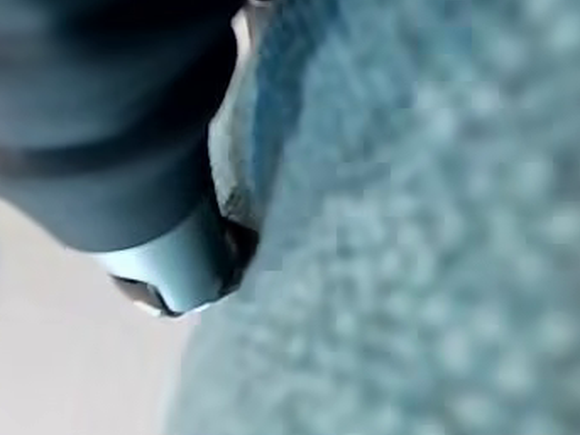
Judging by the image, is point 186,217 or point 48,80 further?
point 186,217

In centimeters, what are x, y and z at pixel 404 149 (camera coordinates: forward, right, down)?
(5.9, 1.3, -0.7)

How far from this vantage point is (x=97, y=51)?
1.99 inches

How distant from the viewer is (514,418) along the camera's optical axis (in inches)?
2.22

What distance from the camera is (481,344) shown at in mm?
62

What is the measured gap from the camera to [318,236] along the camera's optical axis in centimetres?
6.9

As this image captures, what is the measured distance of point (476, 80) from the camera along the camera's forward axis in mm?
52

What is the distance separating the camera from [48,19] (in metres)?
0.05

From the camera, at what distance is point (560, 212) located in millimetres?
56

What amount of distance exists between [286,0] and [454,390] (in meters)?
0.06

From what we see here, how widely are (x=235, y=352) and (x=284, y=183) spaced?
0.03 meters

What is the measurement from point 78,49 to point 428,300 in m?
0.04

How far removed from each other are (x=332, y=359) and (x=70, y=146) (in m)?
0.04

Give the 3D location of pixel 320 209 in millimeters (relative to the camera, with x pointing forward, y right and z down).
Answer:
(70, 4, -1)

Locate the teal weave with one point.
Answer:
(553, 259)

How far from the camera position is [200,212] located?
78 mm
